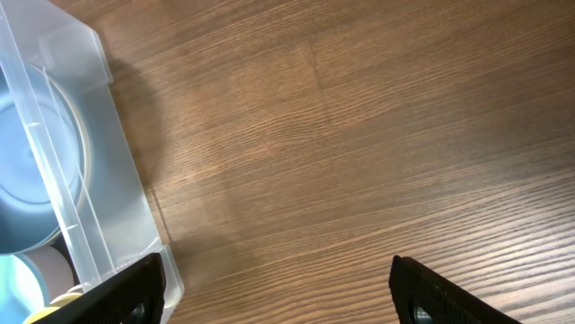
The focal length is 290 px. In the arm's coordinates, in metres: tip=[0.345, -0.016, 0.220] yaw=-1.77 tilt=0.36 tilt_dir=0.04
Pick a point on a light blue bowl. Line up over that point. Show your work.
Light blue bowl: at (29, 223)
Where the gripper would land: (304, 176)
Error right in the picture ≈ -0.305 m
Error up in the picture ≈ -0.055 m
Picture right, in the arm's axes = (cos(yaw), sin(yaw)) = (cos(-1.77), sin(-1.77)) = (-0.198, -0.980)
Picture up, in the arm's axes = (-sin(yaw), cos(yaw)) = (0.980, -0.198)
Move = error right · picture right + error up · picture up = -0.305 · (-0.198, -0.980) + (-0.055) · (0.980, -0.198) = (0.006, 0.310) m
Goal = tip + move = (0.345, -0.016) + (0.006, 0.310) = (0.351, 0.294) m
Length of the move = √(0.006² + 0.310²) = 0.310 m
Lined up before moving (within 0.02 m)? 0.310 ≥ 0.02, so no
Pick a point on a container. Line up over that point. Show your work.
Container: at (50, 45)
Where the gripper would land: (304, 176)
Error right in the picture ≈ -0.229 m
Error up in the picture ≈ 0.124 m
Picture right, in the arm's axes = (cos(yaw), sin(yaw)) = (cos(-1.77), sin(-1.77)) = (-0.198, -0.980)
Picture up, in the arm's axes = (-sin(yaw), cos(yaw)) = (0.980, -0.198)
Move = error right · picture right + error up · picture up = -0.229 · (-0.198, -0.980) + 0.124 · (0.980, -0.198) = (0.167, 0.200) m
Goal = tip + move = (0.345, -0.016) + (0.167, 0.200) = (0.512, 0.184) m
Length of the move = √(0.167² + 0.200²) = 0.261 m
Lined up before moving (within 0.02 m)? 0.261 ≥ 0.02, so no
